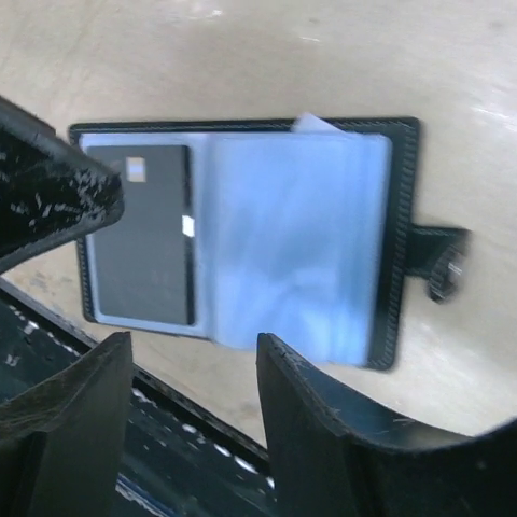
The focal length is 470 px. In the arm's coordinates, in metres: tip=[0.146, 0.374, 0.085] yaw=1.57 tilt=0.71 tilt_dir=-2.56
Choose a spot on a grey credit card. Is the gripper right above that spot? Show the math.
Grey credit card: at (141, 263)
Going straight down, the gripper lands at: (259, 292)
Error right in the picture ~ -0.059 m
Error up in the picture ~ 0.008 m
Picture right, in the arm's axes = (cos(yaw), sin(yaw)) = (cos(1.57), sin(1.57)) = (0.001, 1.000)
Picture up, in the arm's axes = (-sin(yaw), cos(yaw)) = (-1.000, 0.001)
Move = error right * picture right + error up * picture up = -0.059 * (0.001, 1.000) + 0.008 * (-1.000, 0.001) = (-0.008, -0.059) m
Target = tip + move = (0.146, 0.374) + (-0.008, -0.059) = (0.138, 0.315) m
Length of the move = sqrt((-0.008)**2 + (-0.059)**2) = 0.060 m
Lined up (within 0.02 m)? 0.060 >= 0.02, so no
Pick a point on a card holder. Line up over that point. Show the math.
Card holder: at (423, 250)
Going straight down, the gripper lands at: (259, 292)
Error right in the picture ~ 0.064 m
Error up in the picture ~ 0.024 m
Picture right, in the arm's axes = (cos(yaw), sin(yaw)) = (cos(1.57), sin(1.57)) = (0.001, 1.000)
Picture up, in the arm's axes = (-sin(yaw), cos(yaw)) = (-1.000, 0.001)
Move = error right * picture right + error up * picture up = 0.064 * (0.001, 1.000) + 0.024 * (-1.000, 0.001) = (-0.024, 0.064) m
Target = tip + move = (0.146, 0.374) + (-0.024, 0.064) = (0.122, 0.438) m
Length of the move = sqrt((-0.024)**2 + 0.064**2) = 0.068 m
Lined up before the move (within 0.02 m)? 0.068 >= 0.02, so no
